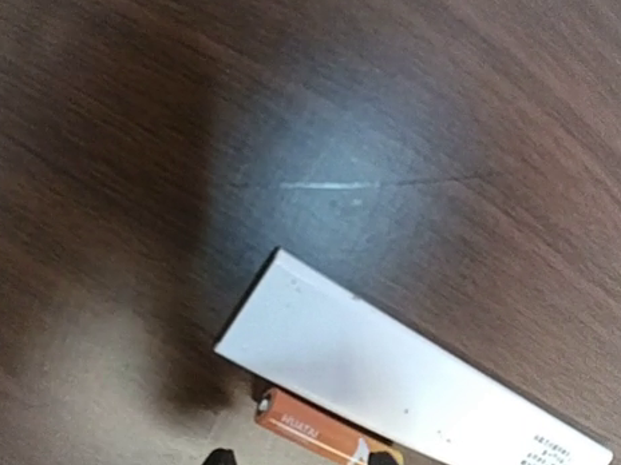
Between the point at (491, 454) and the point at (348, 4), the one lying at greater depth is the point at (491, 454).
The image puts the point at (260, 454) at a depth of eleven centimetres.
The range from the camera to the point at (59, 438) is ten centimetres.
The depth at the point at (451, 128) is eleven centimetres.
